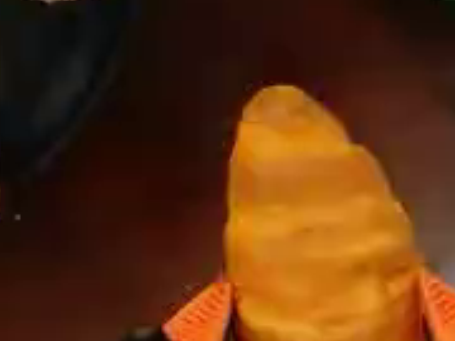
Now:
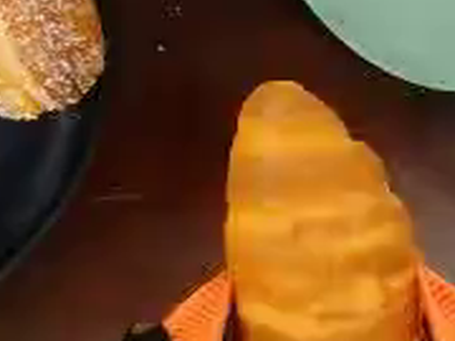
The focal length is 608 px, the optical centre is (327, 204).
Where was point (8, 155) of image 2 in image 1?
[42, 47]
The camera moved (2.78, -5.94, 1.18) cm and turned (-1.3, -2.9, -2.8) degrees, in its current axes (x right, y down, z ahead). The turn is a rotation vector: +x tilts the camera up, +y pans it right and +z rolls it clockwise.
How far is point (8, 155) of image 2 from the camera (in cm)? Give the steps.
In image 1: (42, 47)
Lens distortion: small
Corrected for the turn = (42, 47) rotated by (1.3, 2.9, 2.8) degrees = (85, 23)
Disparity in y = 23 - 155 = -132 px
Pixels from centre = 23 - 204 = -181 px
Depth = (focal length * move down - pixels from centre * move ahead) / disparity = (608 * (-5.94) - (-181) * 1.18) / (-132) = (-3611.52 - (-213.58)) / (-132) = -3397.94 / (-132) = 25.7 cm
